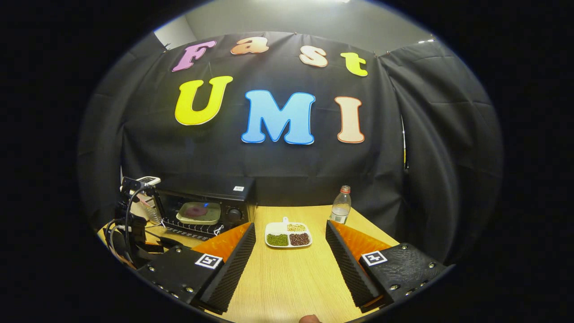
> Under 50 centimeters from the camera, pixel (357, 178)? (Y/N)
N
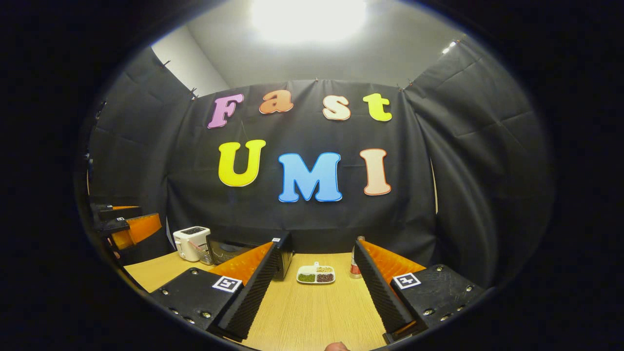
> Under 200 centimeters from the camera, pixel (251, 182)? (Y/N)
Y
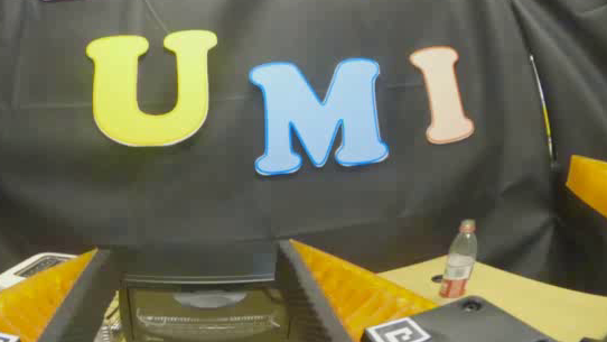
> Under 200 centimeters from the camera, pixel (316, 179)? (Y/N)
Y
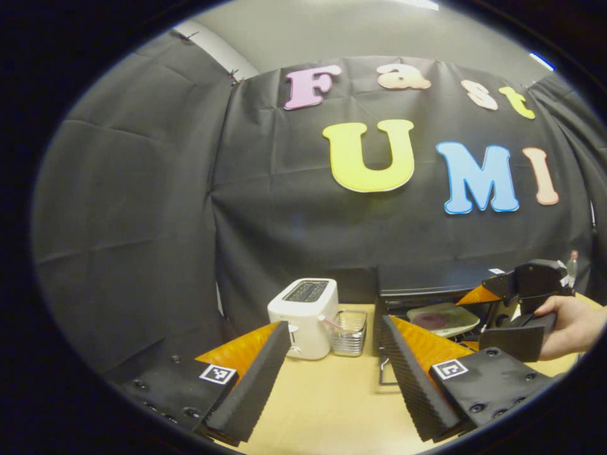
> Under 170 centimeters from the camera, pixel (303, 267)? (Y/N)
Y
